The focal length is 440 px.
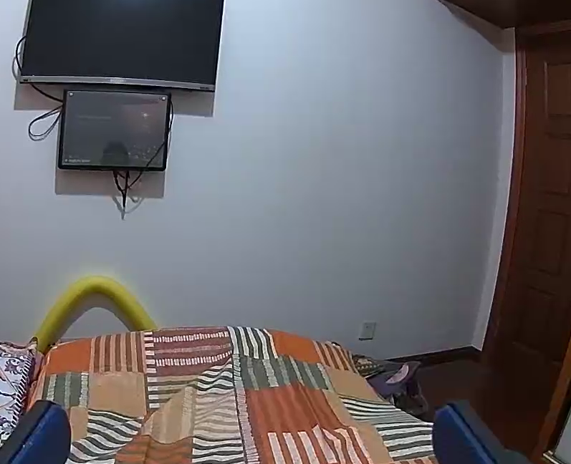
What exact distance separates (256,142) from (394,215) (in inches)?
30.41

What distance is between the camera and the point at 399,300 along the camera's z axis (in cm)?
219.0

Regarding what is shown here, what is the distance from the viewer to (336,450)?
56.9 cm

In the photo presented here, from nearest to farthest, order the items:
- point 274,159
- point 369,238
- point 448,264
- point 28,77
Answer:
point 28,77, point 274,159, point 369,238, point 448,264

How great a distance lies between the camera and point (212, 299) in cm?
176.6

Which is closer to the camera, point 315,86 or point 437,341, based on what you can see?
point 315,86

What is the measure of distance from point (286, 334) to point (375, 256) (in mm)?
1101

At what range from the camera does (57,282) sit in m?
1.496

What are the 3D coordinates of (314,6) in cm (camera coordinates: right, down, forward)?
(14.2, -100.0, 176.4)

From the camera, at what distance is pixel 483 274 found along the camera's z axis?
2.441 meters

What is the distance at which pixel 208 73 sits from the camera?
5.128ft

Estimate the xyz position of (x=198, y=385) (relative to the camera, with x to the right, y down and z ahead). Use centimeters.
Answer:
(-17.0, 30.0, 81.5)

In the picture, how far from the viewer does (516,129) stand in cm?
226.9

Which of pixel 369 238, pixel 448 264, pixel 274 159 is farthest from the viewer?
pixel 448 264

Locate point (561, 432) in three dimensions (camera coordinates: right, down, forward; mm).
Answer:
(1063, 717, 1297)

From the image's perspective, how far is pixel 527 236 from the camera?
2.176 m

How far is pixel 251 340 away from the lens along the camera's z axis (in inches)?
39.13

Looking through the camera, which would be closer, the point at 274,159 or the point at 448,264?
the point at 274,159

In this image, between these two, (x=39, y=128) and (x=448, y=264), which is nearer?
(x=39, y=128)

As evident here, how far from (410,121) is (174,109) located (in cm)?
112.6

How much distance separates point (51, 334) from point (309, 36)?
161.4 centimetres

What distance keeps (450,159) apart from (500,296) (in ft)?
2.800

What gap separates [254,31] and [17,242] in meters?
1.241
